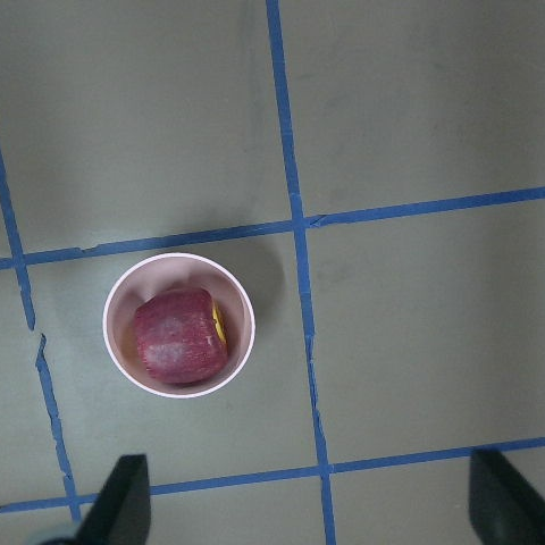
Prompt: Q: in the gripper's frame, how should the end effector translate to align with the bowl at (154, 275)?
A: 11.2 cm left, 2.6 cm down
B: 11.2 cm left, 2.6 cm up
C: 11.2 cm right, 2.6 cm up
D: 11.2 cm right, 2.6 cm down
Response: B: 11.2 cm left, 2.6 cm up

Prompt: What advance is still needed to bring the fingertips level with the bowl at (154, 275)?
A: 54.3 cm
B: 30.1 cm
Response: B: 30.1 cm

